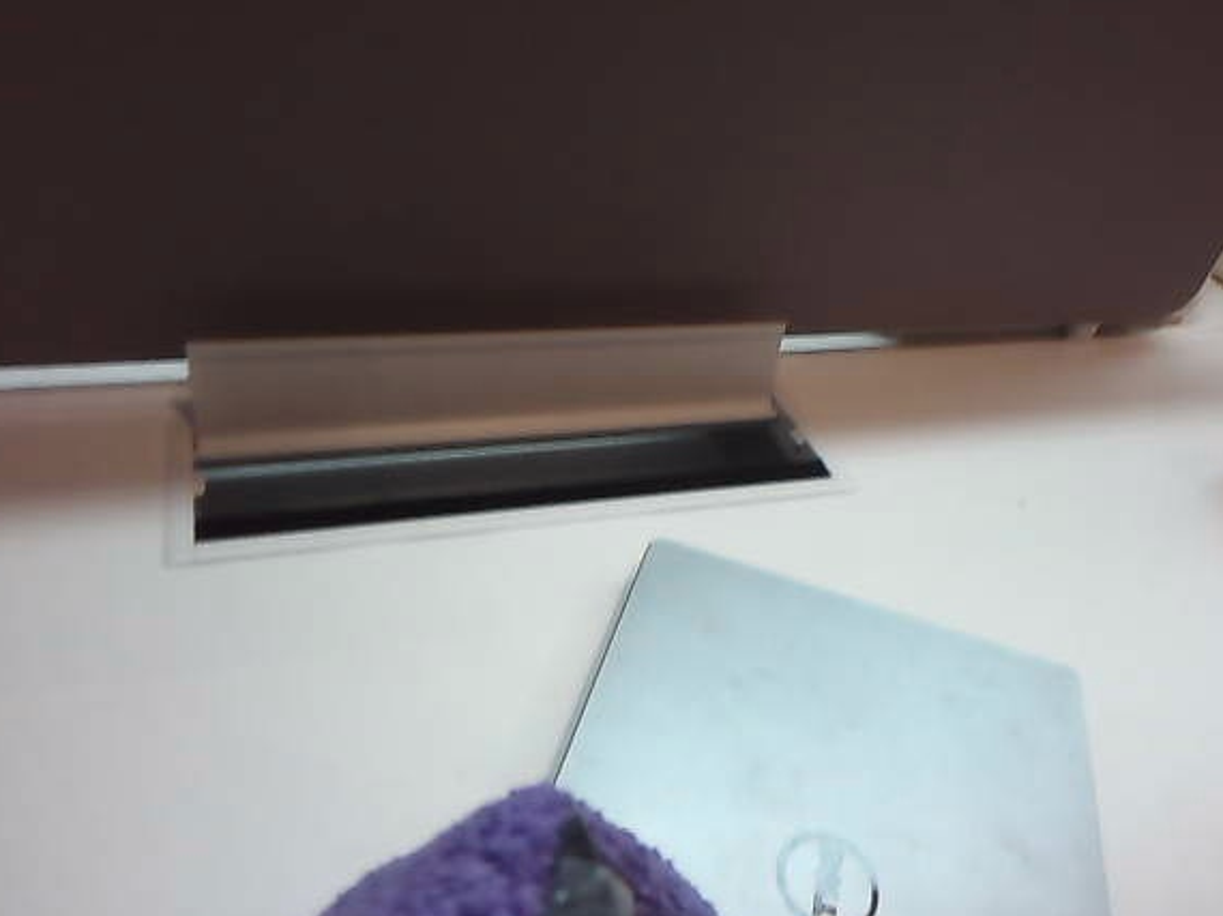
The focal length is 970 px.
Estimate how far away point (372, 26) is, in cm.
49.8
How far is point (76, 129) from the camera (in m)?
0.487
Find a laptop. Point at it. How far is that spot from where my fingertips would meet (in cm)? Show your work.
Where the fingertips would meet: pixel (545, 854), depth ≈ 9.5 cm
Laptop: pixel (863, 777), depth ≈ 43.1 cm
Ahead = object depth - fingertip depth = 43.1 - 9.5 = 33.6 cm
Right of the fingertips ≈ 10.8 cm
Down from the fingertips ≈ 10.1 cm
Total distance = √(ahead² + right² + down²) = √(33.6² + 10.8² + 10.1²) = 36.7 cm
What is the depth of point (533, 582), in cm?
52.1
